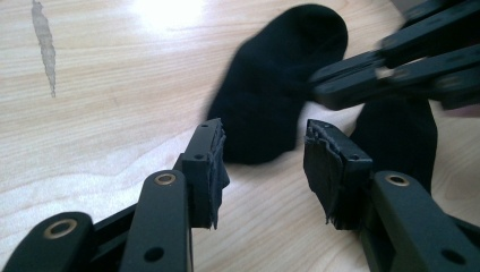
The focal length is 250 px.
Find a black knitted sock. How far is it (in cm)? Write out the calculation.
Pixel: (299, 44)
Edges: (232, 61), (306, 100)
Span in pixels = √((306 - 232)² + (100 - 61)²) = 84 px
Real span ≈ 6.8 cm
Depth = focal length · real span / span in pixels = 250 · 6.8 / 84 = 20.2 cm
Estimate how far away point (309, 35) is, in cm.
21.7
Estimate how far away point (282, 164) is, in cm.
18.0
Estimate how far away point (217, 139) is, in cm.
9.2
